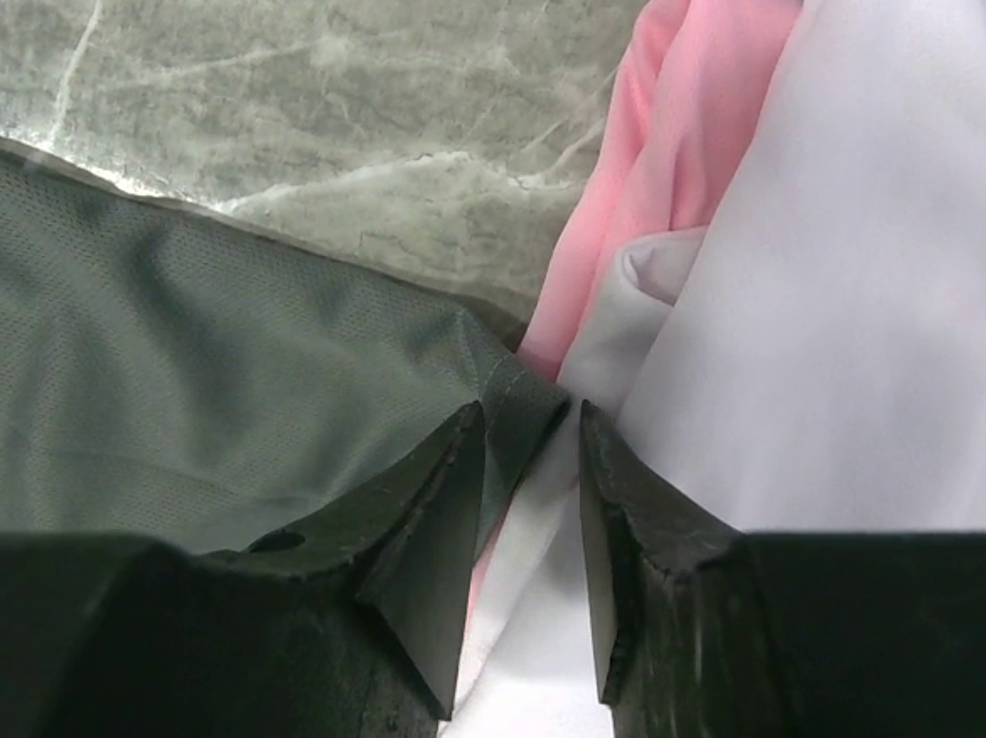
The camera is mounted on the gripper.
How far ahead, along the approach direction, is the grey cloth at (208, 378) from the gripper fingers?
The grey cloth at (208, 378): 1.9 centimeters.
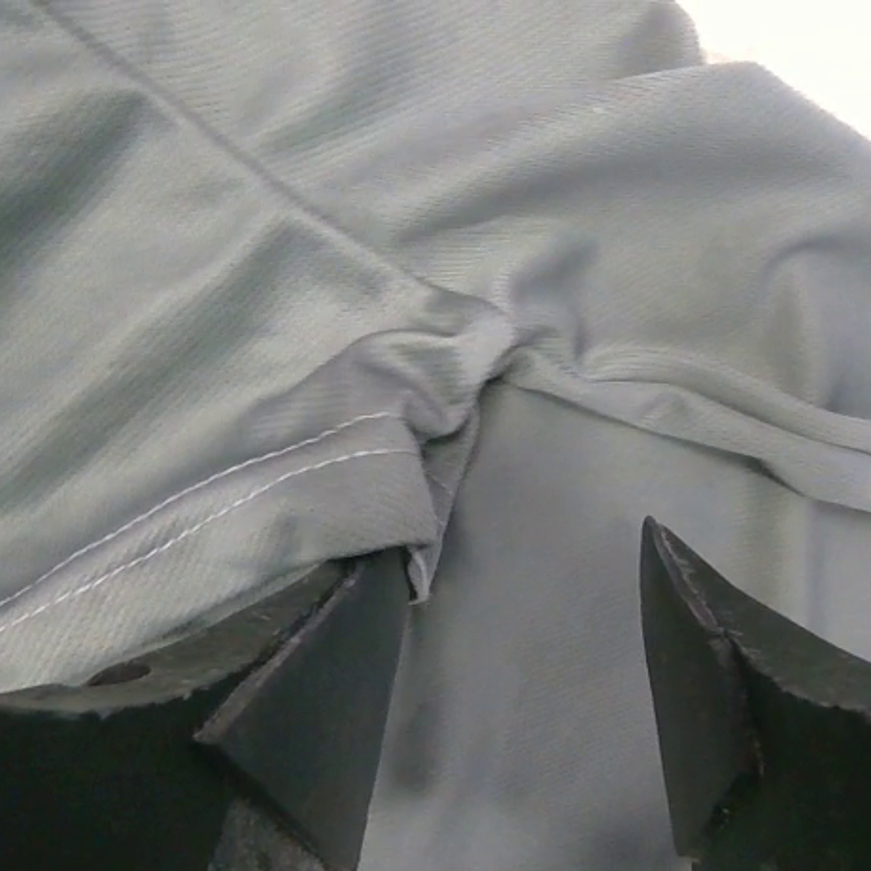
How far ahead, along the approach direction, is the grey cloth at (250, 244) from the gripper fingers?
The grey cloth at (250, 244): 4.2 centimeters.
